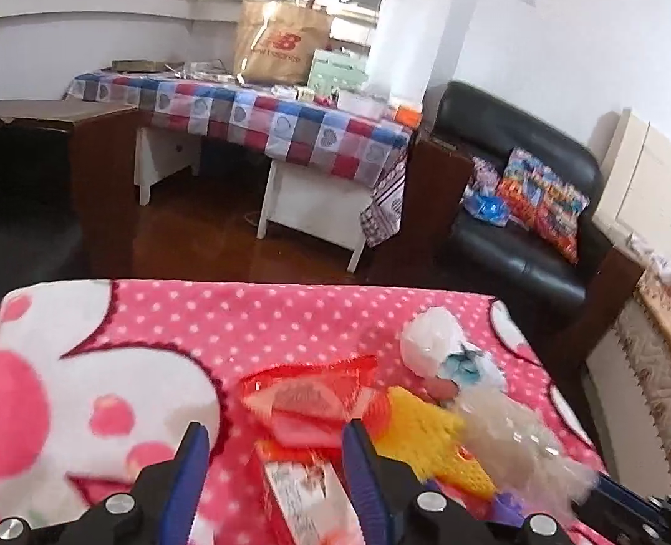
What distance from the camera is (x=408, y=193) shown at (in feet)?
3.691

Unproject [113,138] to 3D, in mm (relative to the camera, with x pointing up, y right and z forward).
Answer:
(278, -411, 622)

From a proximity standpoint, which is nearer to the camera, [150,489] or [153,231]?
[150,489]

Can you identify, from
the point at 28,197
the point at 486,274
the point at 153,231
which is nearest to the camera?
the point at 28,197

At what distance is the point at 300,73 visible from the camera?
1.425m

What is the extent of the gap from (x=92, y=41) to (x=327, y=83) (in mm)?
993

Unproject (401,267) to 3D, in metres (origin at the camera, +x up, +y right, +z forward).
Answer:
(0.020, 0.212, 1.234)

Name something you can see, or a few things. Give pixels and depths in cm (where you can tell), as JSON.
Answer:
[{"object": "clear wrap", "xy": [519, 448]}, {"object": "red-and-white wrapper", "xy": [313, 529], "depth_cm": 16.5}]

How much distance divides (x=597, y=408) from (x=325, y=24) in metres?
1.803

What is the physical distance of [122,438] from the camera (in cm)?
19.0

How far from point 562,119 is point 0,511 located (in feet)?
6.832

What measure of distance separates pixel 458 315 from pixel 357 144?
871 mm

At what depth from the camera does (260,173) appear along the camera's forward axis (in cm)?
189.2

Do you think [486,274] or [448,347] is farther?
[486,274]

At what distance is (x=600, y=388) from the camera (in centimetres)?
112.9

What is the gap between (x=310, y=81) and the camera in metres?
1.386

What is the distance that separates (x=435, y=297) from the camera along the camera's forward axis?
40.9cm

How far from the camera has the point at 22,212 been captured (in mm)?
584
